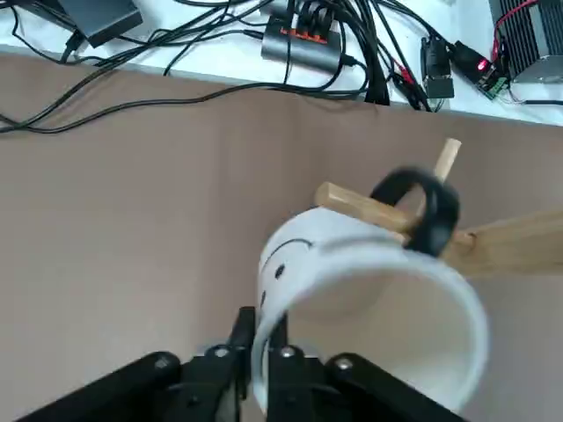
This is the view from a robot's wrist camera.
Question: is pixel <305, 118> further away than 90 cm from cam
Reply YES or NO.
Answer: NO.

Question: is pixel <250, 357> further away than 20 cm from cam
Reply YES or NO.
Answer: NO.

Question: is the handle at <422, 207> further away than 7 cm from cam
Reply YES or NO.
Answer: YES.

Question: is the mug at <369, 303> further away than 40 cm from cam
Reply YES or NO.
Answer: NO.

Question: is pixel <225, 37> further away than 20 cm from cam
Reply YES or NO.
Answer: YES.

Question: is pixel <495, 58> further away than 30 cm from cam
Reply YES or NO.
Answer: YES.

